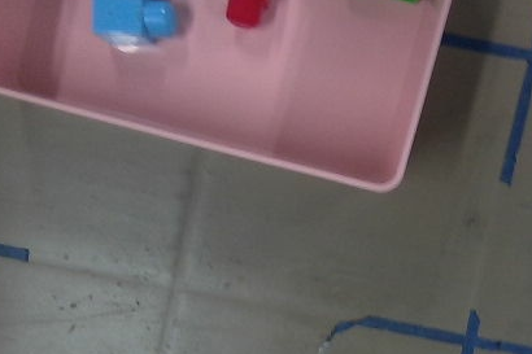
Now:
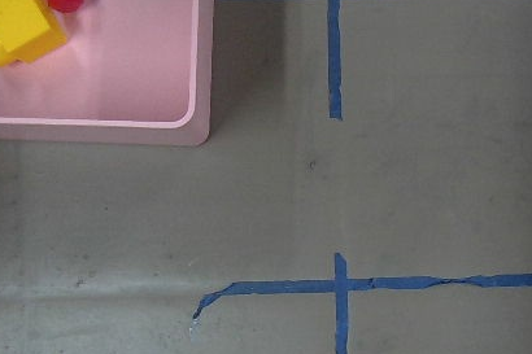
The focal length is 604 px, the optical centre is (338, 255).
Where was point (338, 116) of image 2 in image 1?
[507, 181]
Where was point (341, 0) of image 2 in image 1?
out of view
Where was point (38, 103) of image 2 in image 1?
[222, 103]
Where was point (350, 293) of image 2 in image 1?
[477, 350]
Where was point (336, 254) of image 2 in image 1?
[472, 311]
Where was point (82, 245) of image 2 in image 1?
[237, 250]
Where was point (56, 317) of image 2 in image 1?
[199, 310]
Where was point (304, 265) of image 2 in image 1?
[439, 315]
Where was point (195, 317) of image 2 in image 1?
[327, 339]
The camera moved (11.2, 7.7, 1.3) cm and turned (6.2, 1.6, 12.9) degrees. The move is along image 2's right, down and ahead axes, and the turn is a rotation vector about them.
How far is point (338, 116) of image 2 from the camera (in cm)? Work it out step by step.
In image 1: (507, 181)
Lens distortion: small
Without the rotation = (507, 181) rotated by (-6.2, -1.6, -12.9) degrees = (474, 213)
Parallax in x = 474 - 338 = 136 px
Pixels from centre = 474 - 338 = 136 px
Depth = (focal length * move right - pixels from centre * move ahead) / parallax = (604 * 11.2 - 136 * 1.3) / 136 = (6764.8 - 176.8) / 136 = 6588 / 136 = 48.4 cm
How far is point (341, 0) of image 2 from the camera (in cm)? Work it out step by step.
In image 1: out of view, so can't triangulate
Depth by eye ≈ 48.8 cm
